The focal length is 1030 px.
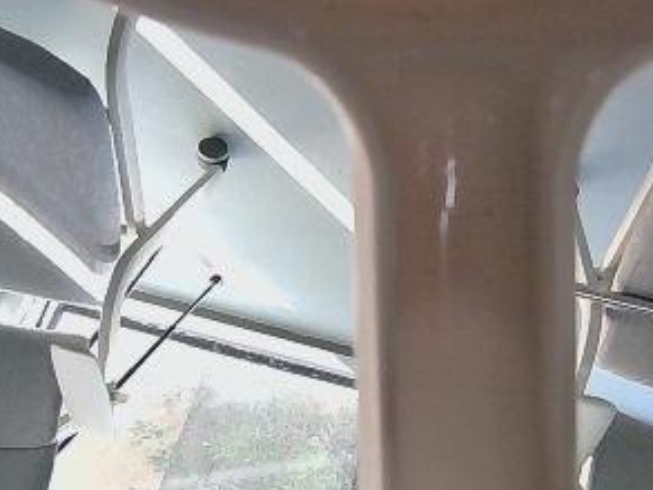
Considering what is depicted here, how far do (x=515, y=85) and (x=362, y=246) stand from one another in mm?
30

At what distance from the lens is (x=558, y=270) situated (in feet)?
0.455

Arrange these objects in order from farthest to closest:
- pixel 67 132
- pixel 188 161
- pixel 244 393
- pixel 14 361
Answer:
pixel 244 393
pixel 188 161
pixel 14 361
pixel 67 132

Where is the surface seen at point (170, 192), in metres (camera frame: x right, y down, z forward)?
(-0.245, -0.081, 1.663)

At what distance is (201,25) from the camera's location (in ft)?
0.508

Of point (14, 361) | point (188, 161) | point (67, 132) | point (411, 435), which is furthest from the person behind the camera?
point (188, 161)

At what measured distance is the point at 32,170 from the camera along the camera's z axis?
114.8 centimetres

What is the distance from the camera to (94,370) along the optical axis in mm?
1131

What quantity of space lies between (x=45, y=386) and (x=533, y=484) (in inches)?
47.57

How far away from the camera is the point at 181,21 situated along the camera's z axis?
0.155m

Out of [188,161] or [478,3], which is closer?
[478,3]

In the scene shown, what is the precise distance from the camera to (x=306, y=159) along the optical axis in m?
1.546

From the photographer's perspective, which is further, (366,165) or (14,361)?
(14,361)

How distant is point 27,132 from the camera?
1.113 metres

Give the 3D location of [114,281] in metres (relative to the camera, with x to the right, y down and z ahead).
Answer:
(-0.251, 0.045, 1.244)

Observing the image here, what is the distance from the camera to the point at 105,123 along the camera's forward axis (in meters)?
1.131

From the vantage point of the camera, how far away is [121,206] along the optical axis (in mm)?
1231

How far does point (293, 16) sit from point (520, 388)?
2.48 inches

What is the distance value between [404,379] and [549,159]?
0.118 ft

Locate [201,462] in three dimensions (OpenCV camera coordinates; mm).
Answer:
(-235, 409, 1927)

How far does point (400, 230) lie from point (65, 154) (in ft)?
3.386
